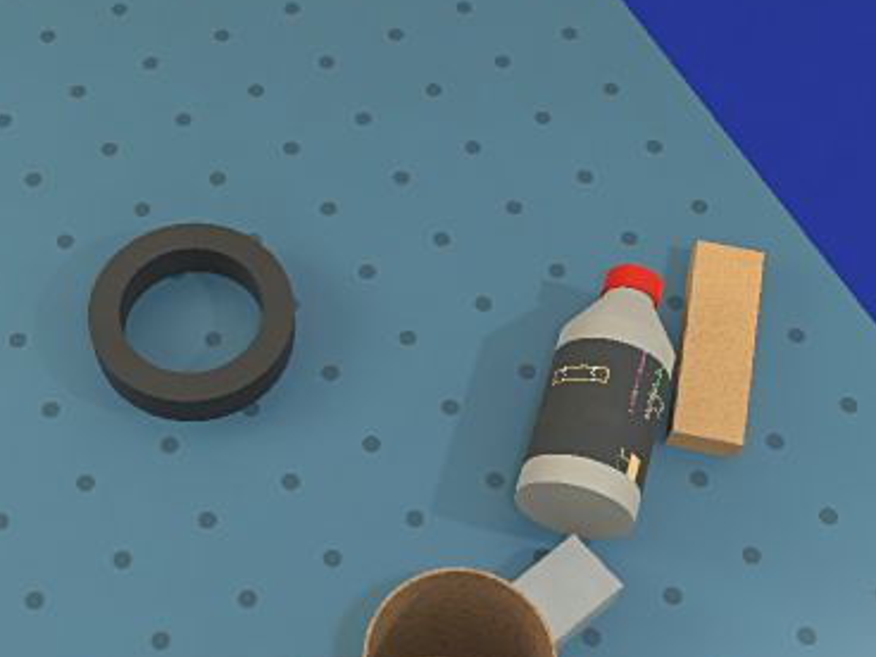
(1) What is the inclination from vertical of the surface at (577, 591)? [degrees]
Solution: 90
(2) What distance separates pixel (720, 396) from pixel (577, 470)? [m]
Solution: 0.112
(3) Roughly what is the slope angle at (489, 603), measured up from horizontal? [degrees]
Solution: 89
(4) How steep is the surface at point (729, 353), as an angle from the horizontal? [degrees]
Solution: 0
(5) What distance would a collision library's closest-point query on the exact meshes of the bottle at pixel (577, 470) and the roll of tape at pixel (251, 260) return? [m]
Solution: 0.134
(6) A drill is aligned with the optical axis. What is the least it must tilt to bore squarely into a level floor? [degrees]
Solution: 30
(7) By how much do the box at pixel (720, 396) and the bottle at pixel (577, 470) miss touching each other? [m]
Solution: 0.008
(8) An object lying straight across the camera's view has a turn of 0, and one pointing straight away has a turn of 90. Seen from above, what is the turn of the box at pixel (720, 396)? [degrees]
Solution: 79
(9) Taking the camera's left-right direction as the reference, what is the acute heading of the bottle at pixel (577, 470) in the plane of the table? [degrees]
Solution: 74
